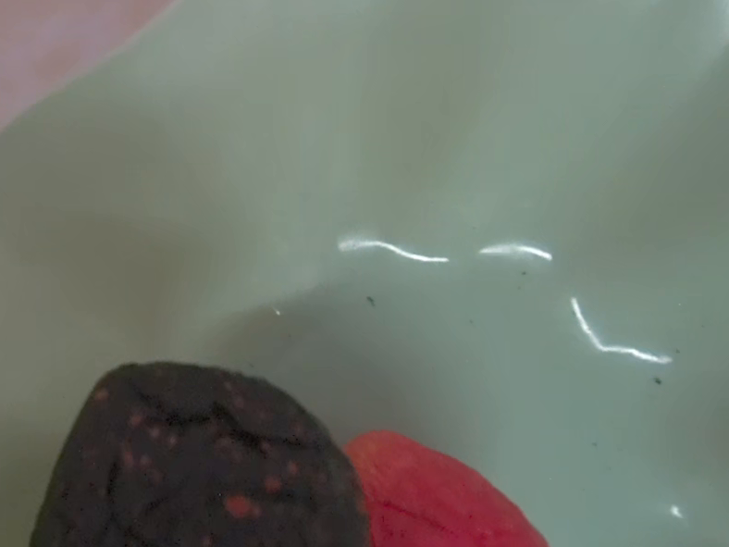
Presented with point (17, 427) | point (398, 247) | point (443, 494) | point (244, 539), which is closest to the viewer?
point (244, 539)

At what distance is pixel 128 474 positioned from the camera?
7.3cm

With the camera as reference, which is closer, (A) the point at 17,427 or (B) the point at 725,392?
(A) the point at 17,427

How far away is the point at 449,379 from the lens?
17.1 cm

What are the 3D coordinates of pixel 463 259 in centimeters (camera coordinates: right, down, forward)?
(2.2, -0.3, 16.9)

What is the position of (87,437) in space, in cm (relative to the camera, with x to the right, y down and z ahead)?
(-3.6, 2.0, 7.5)

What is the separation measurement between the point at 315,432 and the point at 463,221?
0.09 metres

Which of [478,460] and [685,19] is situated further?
[478,460]

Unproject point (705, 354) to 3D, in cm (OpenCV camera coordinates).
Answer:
(7.5, 1.8, 17.2)

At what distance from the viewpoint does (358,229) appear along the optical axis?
0.505 feet

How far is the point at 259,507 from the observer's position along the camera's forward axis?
7.6cm

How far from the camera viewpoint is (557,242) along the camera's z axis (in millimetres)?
168

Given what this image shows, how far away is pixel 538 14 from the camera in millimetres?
126

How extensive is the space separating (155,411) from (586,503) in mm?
135

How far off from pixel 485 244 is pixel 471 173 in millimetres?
24

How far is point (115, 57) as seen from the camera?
0.09 metres

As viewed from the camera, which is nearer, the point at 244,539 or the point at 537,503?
the point at 244,539

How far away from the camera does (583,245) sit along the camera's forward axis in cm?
16.7

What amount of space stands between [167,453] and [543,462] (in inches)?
4.91

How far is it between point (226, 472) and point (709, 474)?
14.3 cm

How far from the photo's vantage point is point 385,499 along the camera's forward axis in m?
0.12

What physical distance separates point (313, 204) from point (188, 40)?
0.05 meters

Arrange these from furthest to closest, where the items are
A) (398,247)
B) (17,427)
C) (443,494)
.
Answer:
(398,247), (443,494), (17,427)
